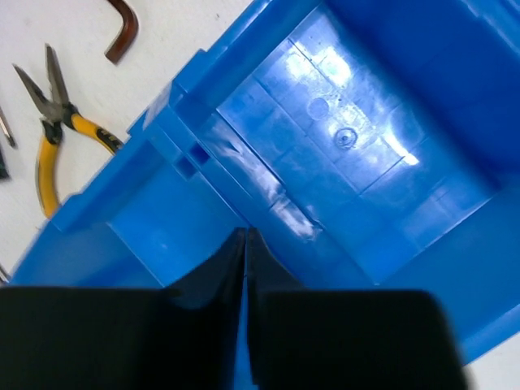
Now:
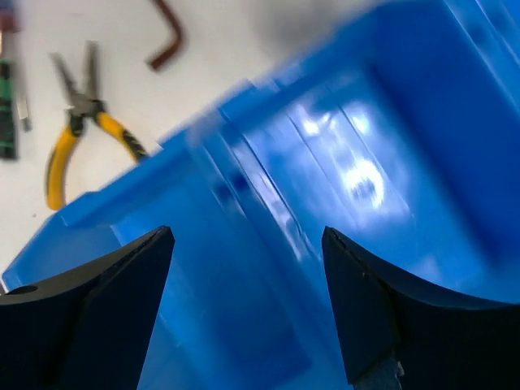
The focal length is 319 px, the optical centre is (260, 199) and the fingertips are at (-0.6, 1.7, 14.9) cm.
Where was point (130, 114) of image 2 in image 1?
[100, 111]
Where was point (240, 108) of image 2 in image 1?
[195, 76]
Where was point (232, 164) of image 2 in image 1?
[189, 137]
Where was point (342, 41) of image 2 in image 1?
out of view
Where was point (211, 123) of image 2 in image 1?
[164, 97]
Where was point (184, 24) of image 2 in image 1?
[130, 7]
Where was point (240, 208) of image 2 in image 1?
[207, 180]
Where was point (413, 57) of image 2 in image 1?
out of view
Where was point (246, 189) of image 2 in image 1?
[207, 158]
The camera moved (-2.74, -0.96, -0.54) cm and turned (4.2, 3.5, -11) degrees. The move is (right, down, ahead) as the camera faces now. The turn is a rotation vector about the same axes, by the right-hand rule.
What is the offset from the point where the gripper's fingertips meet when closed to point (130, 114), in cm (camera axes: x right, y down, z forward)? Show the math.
Match in image 1: (100, 111)
Lens distortion: small
With the camera's turn undone = (100, 111) rotated by (-4.2, -3.5, 11) degrees = (97, 102)
Parallax in x = 97 − 130 = -33 px
Pixels from centre = 97 − 260 = -163 px
Depth = (focal length × move right − pixels from centre × move ahead) ÷ parallax = (319 × (-2.74) − (-163) × (-0.54)) ÷ (-33) = (-874.06 − 88.02) ÷ (-33) = -962.08 ÷ (-33) = 29.2 cm
Right of the camera ≈ -12.0 cm
Down from the camera ≈ -7.9 cm
From the fingertips = (right, down, depth) − fingertips = (-12.0, -7.9, 29.2) − (-0.6, 1.7, 14.9) = (-11.4, -9.6, 14.3) cm
Would the fingertips close on that exact spot? no
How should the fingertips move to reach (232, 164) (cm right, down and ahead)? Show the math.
Match in image 1: (189, 137)
Lens distortion: small
With the camera's turn undone = (189, 137) rotated by (-4.2, -3.5, 11) degrees = (180, 146)
Parallax in x = 180 − 232 = -52 px
Pixels from centre = 180 − 260 = -80 px
Depth = (focal length × move right − pixels from centre × move ahead) ÷ parallax = (319 × (-2.74) − (-80) × (-0.54)) ÷ (-52) = (-874.06 − 43.2) ÷ (-52) = -917.26 ÷ (-52) = 17.6 cm
Right of the camera = (x − centre x) × depth ÷ focal length = (232 − 260) × 17.6 ÷ 319 = -1.5 cm
Down from the camera = (y − centre y) × depth ÷ focal length = (164 − 199) × 17.6 ÷ 319 = -1.9 cm
From the fingertips = (right, down, depth) − fingertips = (-1.5, -1.9, 17.6) − (-0.6, 1.7, 14.9) = (-0.9, -3.6, 2.7) cm
Would the fingertips close on that exact spot? no
